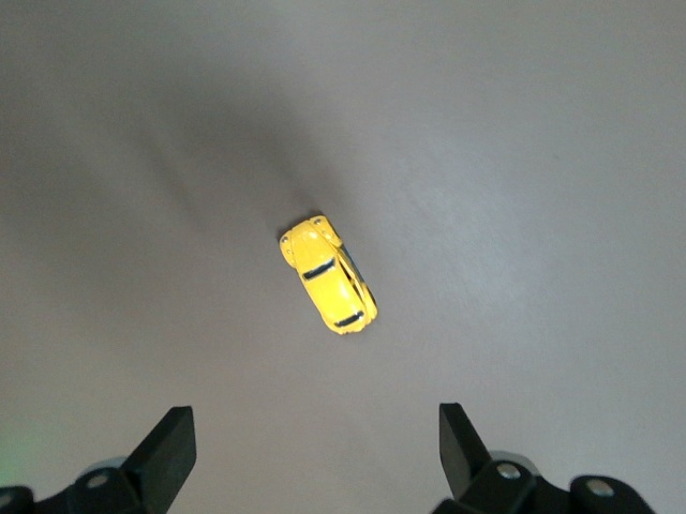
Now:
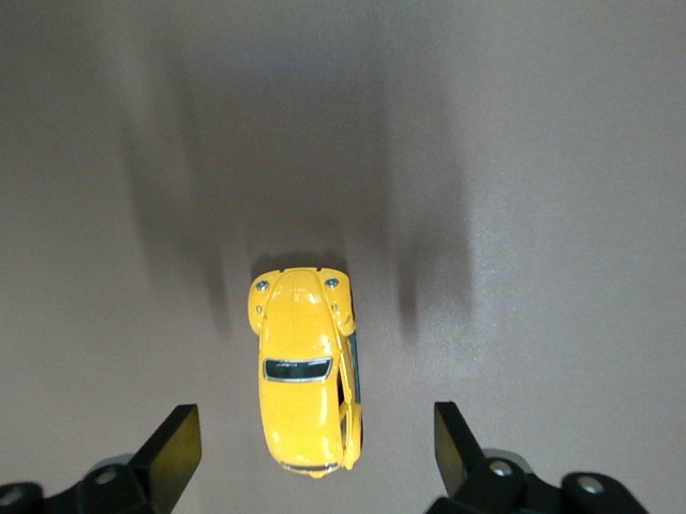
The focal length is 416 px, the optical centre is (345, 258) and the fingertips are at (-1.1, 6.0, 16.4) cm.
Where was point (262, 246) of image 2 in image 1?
[276, 222]
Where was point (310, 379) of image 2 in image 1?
[327, 270]
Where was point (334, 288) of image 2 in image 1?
[320, 223]
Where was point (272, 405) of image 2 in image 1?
[315, 291]
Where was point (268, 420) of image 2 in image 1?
[316, 300]
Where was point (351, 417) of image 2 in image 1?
[359, 285]
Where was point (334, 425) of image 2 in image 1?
[348, 285]
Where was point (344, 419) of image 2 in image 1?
[354, 285]
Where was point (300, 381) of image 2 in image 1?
[323, 273]
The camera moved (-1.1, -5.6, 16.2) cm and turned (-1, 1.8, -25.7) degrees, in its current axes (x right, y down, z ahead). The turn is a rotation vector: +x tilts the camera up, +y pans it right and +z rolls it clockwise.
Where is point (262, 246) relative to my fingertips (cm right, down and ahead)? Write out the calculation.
In image 1: (276, 222)
Lens distortion: small
With the camera's turn undone = (276, 222) rotated by (1, -1.8, 25.7) degrees = (287, 185)
Parallax in y = 185 - 246 = -61 px
Pixels from centre = 185 - 258 = -73 px
Depth = (focal length * move down - pixels from centre * move ahead) / parallax = (416 * (-5.6) - (-73) * 16.2) / (-61) = (-2329.6 - (-1182.6)) / (-61) = -1147 / (-61) = 18.8 cm
Right of the camera = (x - centre x) * depth / focal length = (262 - 345) * 18.8 / 416 = -3.8 cm
Down from the camera = (y - centre y) * depth / focal length = (246 - 258) * 18.8 / 416 = -0.5 cm
From the fingertips = (right, down, depth) - fingertips = (-3.8, -0.5, 18.8) - (-1.1, 6.0, 16.4) = (-2.7, -6.5, 2.4) cm
Between the fingers? no
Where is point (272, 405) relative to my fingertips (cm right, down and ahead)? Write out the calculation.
In image 1: (315, 291)
Lens distortion: small
With the camera's turn undone = (315, 291) rotated by (1, -1.8, 25.7) degrees = (293, 265)
Parallax in y = 265 - 405 = -140 px
Pixels from centre = 265 - 258 = 7 px
Depth = (focal length * move down - pixels from centre * move ahead) / parallax = (416 * (-5.6) - 7 * 16.2) / (-140) = (-2329.6 - 113.4) / (-140) = -2443 / (-140) = 17.4 cm
Right of the camera = (x - centre x) * depth / focal length = (272 - 345) * 17.4 / 416 = -3.1 cm
Down from the camera = (y - centre y) * depth / focal length = (405 - 258) * 17.4 / 416 = 6.1 cm
From the fingertips = (right, down, depth) - fingertips = (-3.1, 6.1, 17.4) - (-1.1, 6.0, 16.4) = (-2.0, 0.1, 1.0) cm
Between the fingers? maybe
